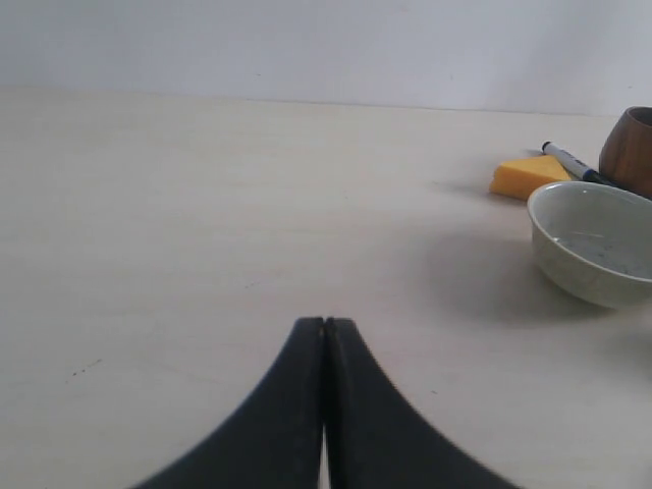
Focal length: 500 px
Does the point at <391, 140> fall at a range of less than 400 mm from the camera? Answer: No.
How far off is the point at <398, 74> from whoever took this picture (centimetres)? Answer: Roughly 66.7 cm.
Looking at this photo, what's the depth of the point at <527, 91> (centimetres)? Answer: Roughly 68.8 cm.
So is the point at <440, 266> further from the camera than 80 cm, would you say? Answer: No.
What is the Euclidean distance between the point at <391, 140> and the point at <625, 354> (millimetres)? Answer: Roughly 344 mm.
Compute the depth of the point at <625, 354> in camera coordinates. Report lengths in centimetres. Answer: Roughly 33.9 cm.
